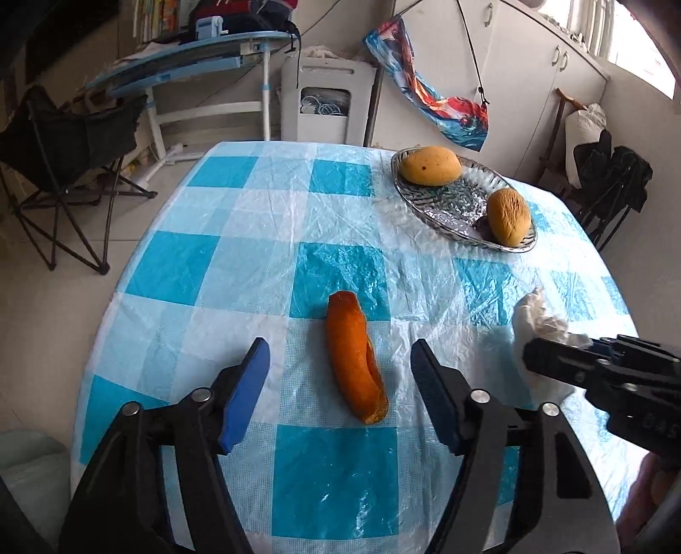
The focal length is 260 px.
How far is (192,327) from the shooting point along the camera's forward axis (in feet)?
0.397

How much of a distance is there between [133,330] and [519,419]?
0.183 m

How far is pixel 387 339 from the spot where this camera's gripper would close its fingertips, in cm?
2.6

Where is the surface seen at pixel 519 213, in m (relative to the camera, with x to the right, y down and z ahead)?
(0.152, -0.053, 0.178)

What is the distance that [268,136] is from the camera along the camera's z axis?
98.4 cm

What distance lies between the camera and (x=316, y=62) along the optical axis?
28.38 inches

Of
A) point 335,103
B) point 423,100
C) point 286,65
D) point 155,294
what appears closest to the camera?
point 155,294

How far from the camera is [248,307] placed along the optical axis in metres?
0.133

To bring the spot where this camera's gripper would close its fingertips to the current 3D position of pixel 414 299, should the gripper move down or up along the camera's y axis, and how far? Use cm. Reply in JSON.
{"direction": "up", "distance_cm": 2.1}

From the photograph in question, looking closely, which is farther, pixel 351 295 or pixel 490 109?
pixel 490 109

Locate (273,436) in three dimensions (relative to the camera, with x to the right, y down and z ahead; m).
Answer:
(-0.028, 0.069, 0.096)

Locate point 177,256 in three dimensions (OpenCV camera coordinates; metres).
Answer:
(-0.105, -0.013, 0.147)

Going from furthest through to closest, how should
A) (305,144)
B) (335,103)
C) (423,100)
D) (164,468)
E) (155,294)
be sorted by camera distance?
(335,103) → (423,100) → (305,144) → (155,294) → (164,468)

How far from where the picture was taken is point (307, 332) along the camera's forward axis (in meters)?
0.129

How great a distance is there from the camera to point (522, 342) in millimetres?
111

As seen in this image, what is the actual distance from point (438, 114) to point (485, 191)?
0.823 metres

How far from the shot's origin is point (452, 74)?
724 millimetres

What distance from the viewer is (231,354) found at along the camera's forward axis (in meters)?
0.116

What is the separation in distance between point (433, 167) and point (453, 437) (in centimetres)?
20.9

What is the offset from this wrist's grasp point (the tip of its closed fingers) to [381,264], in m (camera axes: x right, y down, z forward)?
(0.027, -0.042, 0.031)

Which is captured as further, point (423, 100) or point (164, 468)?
point (423, 100)

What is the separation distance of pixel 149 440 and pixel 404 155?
0.267 metres

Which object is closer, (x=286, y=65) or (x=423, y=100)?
(x=286, y=65)

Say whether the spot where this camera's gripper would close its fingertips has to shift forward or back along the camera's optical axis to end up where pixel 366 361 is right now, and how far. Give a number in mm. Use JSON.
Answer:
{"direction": "back", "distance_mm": 20}

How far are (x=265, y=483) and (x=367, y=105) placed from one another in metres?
1.110

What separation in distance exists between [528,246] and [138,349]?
28.1 cm

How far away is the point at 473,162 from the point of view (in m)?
0.248
